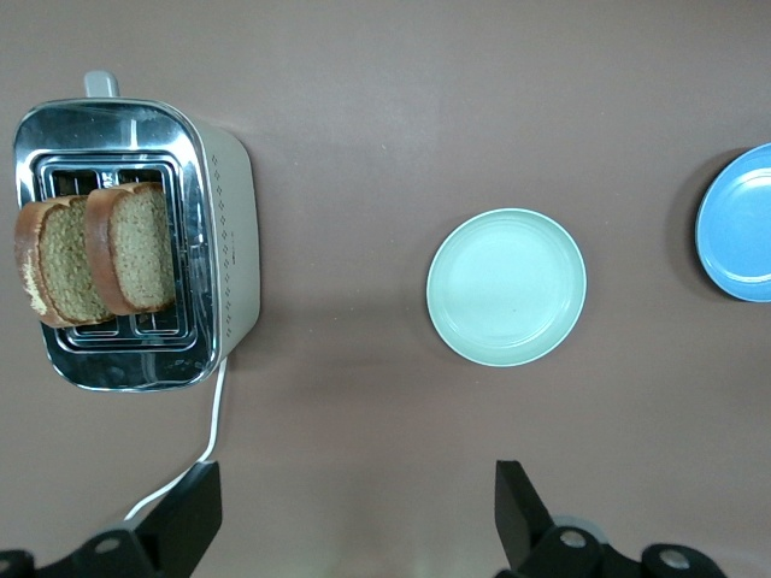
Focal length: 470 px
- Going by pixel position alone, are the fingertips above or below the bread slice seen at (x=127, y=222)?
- below
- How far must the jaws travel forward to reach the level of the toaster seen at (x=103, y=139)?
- roughly 0.215 m
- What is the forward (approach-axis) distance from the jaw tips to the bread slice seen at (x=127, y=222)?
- roughly 0.204 m
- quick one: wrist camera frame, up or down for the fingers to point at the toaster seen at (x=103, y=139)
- up
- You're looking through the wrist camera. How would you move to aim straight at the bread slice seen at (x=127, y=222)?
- 0.193 m to the left, 0.101 m up
